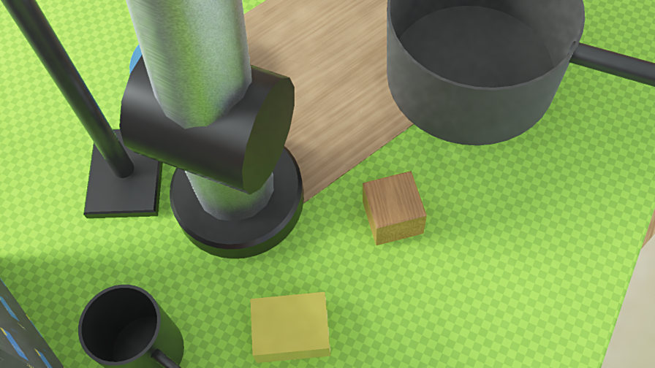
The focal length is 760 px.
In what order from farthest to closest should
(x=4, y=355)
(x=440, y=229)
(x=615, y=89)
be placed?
(x=615, y=89) → (x=440, y=229) → (x=4, y=355)

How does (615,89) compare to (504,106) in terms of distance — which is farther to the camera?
(615,89)

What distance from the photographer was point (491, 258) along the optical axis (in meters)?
0.777

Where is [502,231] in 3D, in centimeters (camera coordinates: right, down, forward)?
(18.3, 4.9, 78.9)

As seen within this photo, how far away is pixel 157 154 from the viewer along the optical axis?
2.105 feet

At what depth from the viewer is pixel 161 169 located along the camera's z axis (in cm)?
83.3

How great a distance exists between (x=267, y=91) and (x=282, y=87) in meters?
0.032

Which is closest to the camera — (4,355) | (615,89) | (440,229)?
(4,355)

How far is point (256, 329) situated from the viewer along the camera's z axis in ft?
2.371

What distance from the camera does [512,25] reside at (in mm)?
896

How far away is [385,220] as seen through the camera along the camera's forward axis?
0.747 metres

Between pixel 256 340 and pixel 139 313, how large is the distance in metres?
0.125

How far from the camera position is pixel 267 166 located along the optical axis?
670 millimetres

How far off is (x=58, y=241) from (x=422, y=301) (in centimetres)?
38.9

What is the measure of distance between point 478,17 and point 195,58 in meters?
0.469

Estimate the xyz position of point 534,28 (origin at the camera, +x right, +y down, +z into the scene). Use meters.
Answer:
(0.243, -0.182, 0.887)

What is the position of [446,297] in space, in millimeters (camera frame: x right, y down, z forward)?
(119, 114, 760)

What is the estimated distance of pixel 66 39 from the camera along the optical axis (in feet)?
3.039

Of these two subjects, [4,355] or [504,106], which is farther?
[504,106]

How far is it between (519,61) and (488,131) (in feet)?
0.399

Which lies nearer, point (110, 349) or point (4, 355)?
point (4, 355)

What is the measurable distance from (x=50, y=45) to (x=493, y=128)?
44.5cm

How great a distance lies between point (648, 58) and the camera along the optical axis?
87.6 cm
